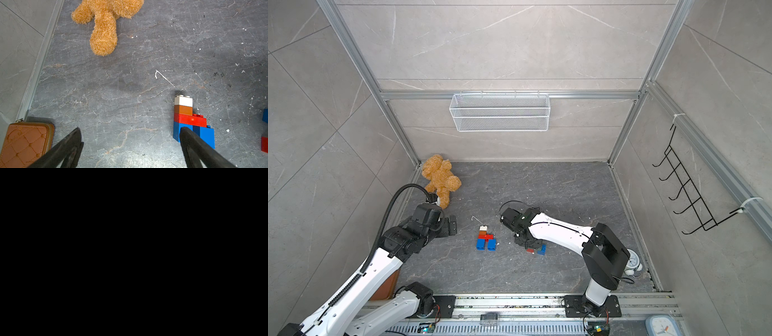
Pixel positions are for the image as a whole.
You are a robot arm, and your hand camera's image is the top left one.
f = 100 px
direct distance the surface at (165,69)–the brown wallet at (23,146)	39.0 centimeters
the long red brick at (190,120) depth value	24.2 centimeters
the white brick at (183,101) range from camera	25.1 centimeters
